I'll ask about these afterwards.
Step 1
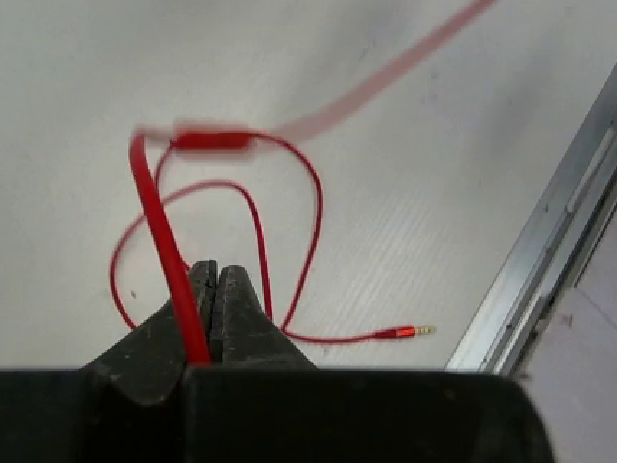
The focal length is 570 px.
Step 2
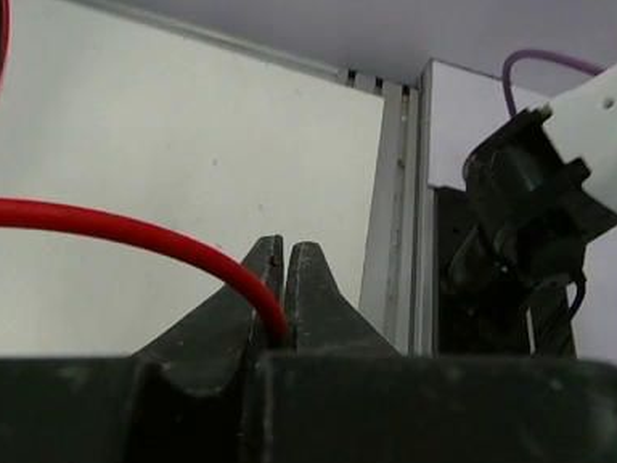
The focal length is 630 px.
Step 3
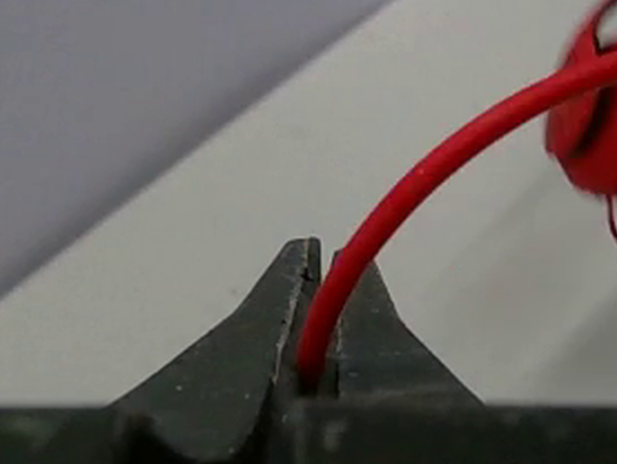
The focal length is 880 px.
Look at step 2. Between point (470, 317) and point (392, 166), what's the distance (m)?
0.163 meters
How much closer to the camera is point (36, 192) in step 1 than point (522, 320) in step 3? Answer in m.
0.289 meters
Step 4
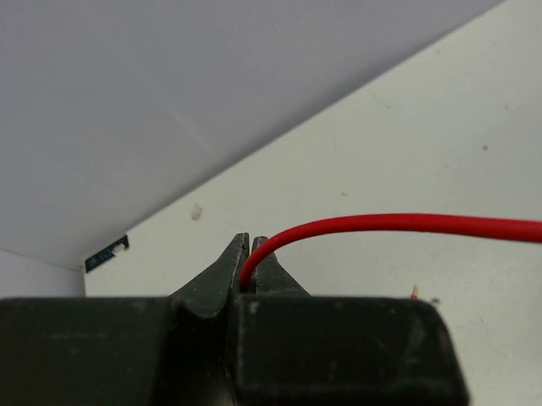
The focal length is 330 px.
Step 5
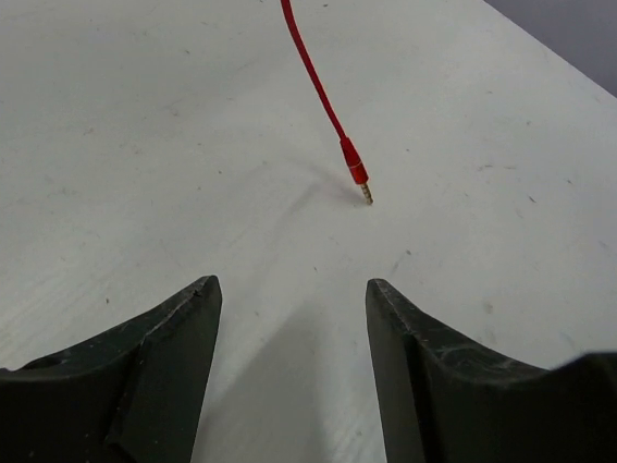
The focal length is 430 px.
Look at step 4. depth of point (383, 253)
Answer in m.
0.449 meters
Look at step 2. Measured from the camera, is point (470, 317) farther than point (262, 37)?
nope
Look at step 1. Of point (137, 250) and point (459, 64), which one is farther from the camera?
point (459, 64)
